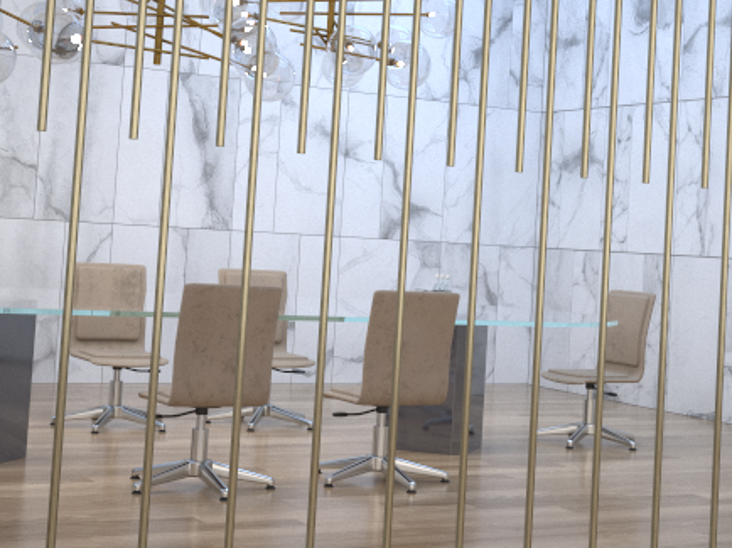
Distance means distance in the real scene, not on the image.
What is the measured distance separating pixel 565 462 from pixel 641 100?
178 inches

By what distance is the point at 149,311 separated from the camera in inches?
290

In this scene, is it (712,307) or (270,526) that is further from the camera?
(712,307)

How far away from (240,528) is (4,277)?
5.65 metres

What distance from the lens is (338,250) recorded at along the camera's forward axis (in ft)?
42.0

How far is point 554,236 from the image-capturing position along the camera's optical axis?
13475mm

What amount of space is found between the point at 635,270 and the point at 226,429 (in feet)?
14.2

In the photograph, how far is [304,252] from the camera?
12676 mm

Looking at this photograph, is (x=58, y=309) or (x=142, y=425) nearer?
(x=58, y=309)

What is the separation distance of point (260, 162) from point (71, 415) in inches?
144

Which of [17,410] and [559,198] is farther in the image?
[559,198]

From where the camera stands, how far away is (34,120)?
11.6m

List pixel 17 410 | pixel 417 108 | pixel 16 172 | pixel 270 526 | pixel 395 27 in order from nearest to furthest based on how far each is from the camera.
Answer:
pixel 270 526, pixel 17 410, pixel 395 27, pixel 16 172, pixel 417 108

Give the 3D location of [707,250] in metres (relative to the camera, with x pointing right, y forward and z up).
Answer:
(2.67, 11.61, 0.18)

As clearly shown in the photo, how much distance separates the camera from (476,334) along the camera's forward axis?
29.8 ft

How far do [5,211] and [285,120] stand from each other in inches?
95.9

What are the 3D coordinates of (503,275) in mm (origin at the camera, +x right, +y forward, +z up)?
(1252, 13607, -12)

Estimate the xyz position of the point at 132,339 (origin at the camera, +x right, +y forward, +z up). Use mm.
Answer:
(-1488, 9722, -411)

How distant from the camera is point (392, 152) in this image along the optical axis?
13017mm

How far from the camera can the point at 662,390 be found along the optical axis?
473cm

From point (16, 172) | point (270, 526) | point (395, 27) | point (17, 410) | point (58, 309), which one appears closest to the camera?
point (270, 526)

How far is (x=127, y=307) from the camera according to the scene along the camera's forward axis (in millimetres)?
7554

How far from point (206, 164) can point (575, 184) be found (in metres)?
3.31
